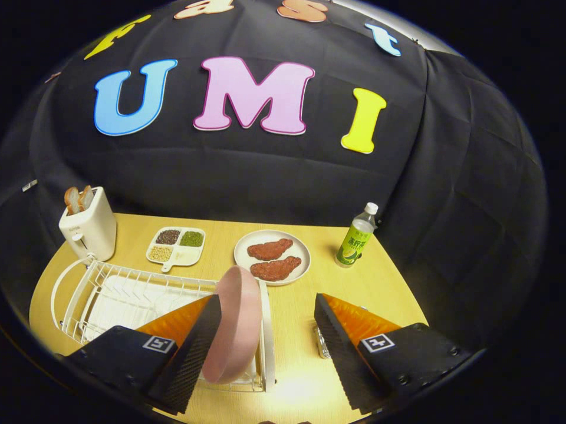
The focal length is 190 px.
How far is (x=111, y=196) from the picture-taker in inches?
19.65

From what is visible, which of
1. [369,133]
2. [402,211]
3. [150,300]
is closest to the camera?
[150,300]

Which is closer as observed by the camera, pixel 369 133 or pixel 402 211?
pixel 369 133

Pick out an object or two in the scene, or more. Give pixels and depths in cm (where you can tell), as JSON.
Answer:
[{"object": "pink plate", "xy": [238, 324]}, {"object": "dish rack", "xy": [125, 295], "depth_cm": 28.5}]

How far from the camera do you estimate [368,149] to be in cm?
66.8

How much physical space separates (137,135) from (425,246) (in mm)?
1260

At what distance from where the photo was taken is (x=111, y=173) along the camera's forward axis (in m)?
0.454

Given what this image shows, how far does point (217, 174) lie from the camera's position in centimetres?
57.4

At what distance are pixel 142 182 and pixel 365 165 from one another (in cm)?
82.8

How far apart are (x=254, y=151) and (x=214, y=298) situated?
52.4 cm

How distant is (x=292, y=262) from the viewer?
0.474 meters

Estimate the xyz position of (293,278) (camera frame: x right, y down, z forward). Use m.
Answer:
(0.026, 0.182, 0.433)

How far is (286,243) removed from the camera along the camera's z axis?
54.2 centimetres

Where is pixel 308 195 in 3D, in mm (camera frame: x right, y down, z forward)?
(94, -71, 701)

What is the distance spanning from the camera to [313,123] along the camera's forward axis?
558mm

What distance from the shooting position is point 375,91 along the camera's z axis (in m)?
0.528

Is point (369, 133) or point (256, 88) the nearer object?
point (256, 88)

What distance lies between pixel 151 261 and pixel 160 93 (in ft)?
1.801
